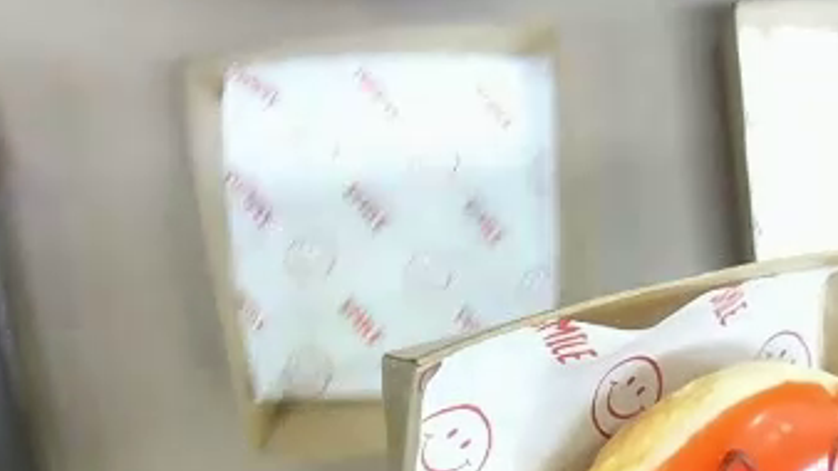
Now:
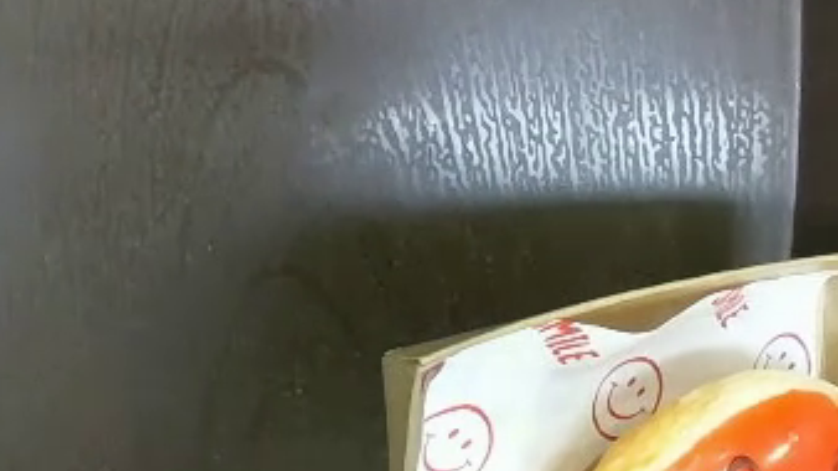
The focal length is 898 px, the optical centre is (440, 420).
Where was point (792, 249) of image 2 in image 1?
out of view
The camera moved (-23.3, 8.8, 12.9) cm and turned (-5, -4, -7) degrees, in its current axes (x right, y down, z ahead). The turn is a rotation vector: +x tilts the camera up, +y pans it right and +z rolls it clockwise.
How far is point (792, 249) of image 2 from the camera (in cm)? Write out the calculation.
In image 1: out of view, so can't triangulate
Depth by eye: about 22.7 cm
